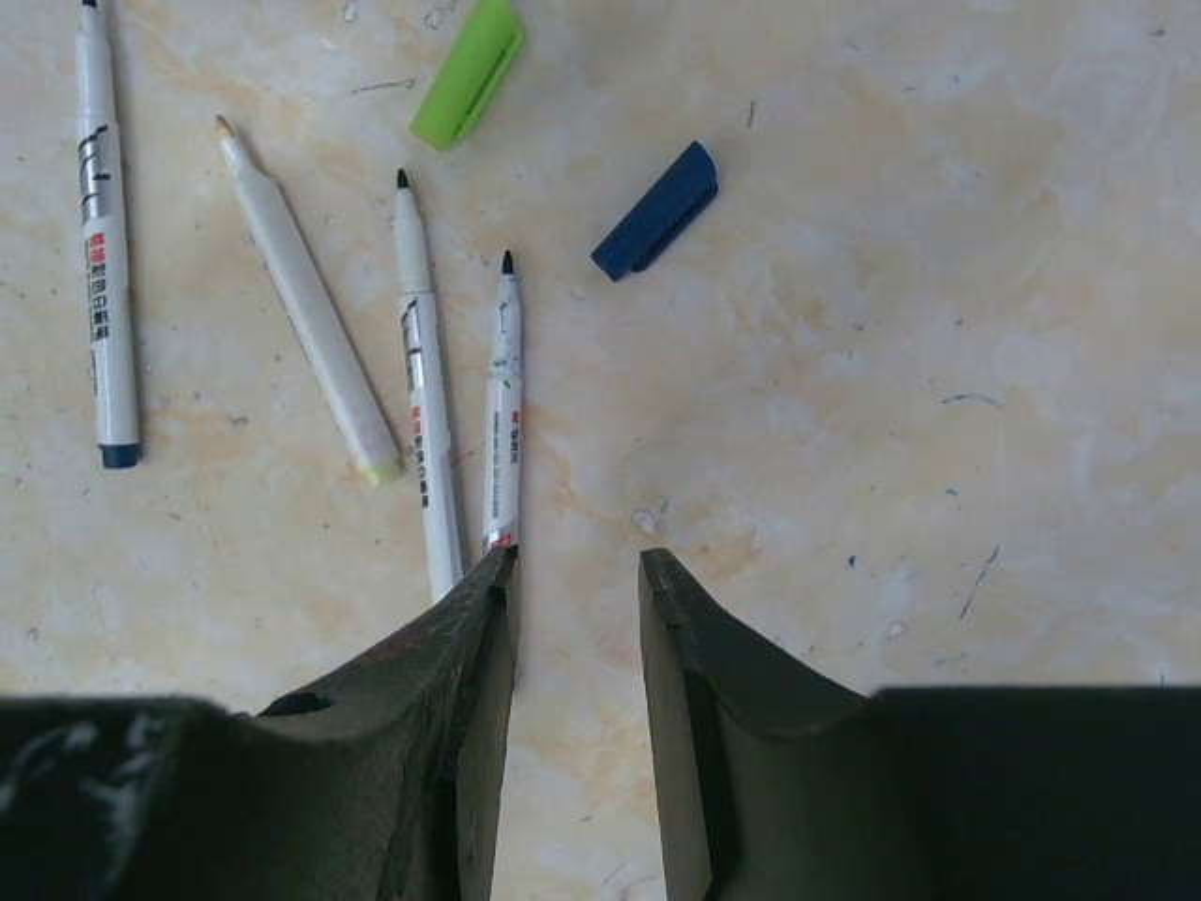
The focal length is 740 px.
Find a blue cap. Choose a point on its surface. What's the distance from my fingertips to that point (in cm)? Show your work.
Where the fingertips would meet: pixel (581, 556), depth ≈ 14.9 cm
Blue cap: pixel (685, 188), depth ≈ 19.9 cm
Ahead = object depth - fingertip depth = 19.9 - 14.9 = 5.0 cm
Right of the fingertips ≈ 2.7 cm
Down from the fingertips ≈ -9.3 cm
Total distance = √(ahead² + right² + down²) = √(5.0² + 2.7² + (-9.3)²) = 10.9 cm
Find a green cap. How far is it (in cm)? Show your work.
Location: (490, 38)
Edge pixels: (446, 60), (495, 88)
Span in pixels = √((495 - 446)² + (88 - 60)²) = 56 px
True span ≈ 1.4 cm
Depth = focal length × true span / span in pixels = 740 × 1.4 / 56 = 18.5 cm
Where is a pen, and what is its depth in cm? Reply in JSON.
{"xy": [115, 380], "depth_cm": 21.3}
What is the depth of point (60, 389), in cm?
22.4
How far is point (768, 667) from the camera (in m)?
0.085
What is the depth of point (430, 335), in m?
0.209
